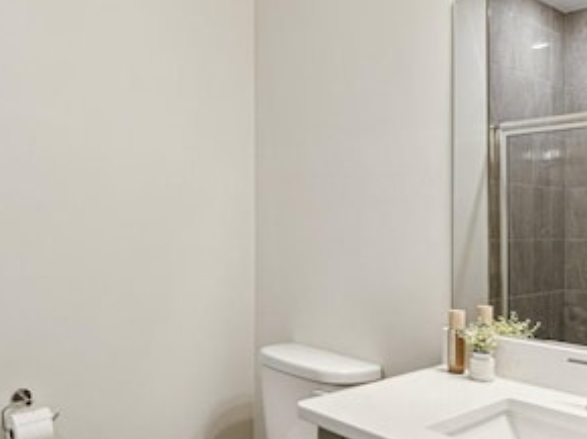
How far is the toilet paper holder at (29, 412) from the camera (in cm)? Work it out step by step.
Endpoints: (0, 413), (58, 413)
Real size ~ 17.5 cm
Size in the image = 58 - 0 = 58 px
Focal length ~ 580 px
Depth = focal length * real size / size in the image = 580 * 17.5 / 58 = 175.0 cm
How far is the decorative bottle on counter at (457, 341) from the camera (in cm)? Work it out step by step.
Endpoints: (456, 308), (456, 374)
Real size ~ 16.7 cm
Size in the image = 374 - 308 = 66 px
Depth = focal length * real size / size in the image = 580 * 16.7 / 66 = 146.8 cm
